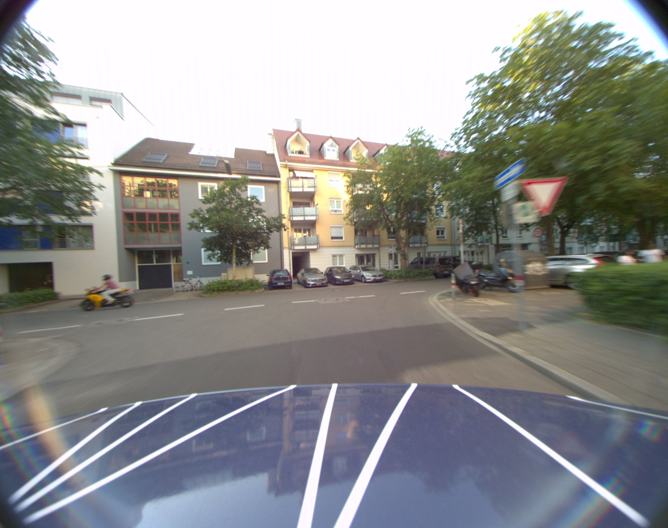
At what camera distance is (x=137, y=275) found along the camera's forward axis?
20773 mm

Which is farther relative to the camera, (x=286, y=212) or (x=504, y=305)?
(x=286, y=212)

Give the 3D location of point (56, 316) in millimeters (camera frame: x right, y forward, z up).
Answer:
(-12905, 10844, -2292)

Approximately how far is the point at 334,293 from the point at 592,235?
39.4m

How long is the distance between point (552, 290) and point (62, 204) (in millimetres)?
28136

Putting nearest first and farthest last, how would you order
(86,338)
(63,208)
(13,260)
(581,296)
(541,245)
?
(581,296) < (86,338) < (63,208) < (13,260) < (541,245)

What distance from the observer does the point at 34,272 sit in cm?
1793

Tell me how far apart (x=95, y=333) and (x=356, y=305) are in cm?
849

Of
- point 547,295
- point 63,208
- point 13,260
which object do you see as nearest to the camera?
point 547,295

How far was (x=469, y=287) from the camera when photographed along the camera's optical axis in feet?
31.3

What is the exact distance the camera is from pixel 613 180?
29.5ft

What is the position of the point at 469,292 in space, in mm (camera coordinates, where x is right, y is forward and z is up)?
(5469, 9570, -1062)

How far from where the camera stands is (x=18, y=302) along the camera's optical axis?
13.5 metres

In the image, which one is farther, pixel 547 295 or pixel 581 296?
pixel 547 295

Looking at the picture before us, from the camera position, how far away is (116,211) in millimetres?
18746

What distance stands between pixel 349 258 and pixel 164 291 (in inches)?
654

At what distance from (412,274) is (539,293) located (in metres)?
10.6

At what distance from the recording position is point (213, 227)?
1339cm

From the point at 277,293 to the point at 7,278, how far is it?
20362mm

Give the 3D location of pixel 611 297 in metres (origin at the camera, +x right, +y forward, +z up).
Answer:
(5.46, 4.63, -0.61)

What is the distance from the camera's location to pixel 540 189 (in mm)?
4663

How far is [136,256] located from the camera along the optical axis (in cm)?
2085

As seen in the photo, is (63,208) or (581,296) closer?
(581,296)
